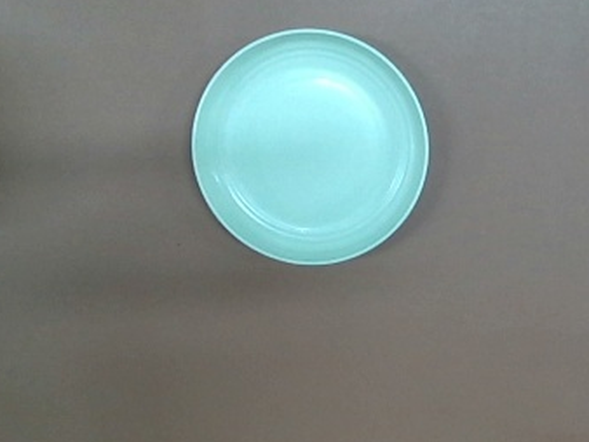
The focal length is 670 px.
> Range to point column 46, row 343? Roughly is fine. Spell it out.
six hundred fifty-seven millimetres
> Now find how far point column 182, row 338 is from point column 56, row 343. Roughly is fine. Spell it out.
one hundred eighteen millimetres
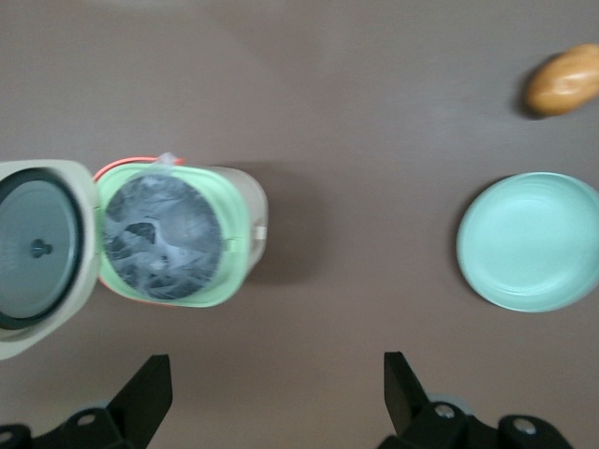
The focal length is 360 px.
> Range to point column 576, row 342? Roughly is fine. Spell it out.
five hundred thirty-four millimetres
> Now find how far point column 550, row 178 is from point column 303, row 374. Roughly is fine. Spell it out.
four hundred seventy millimetres
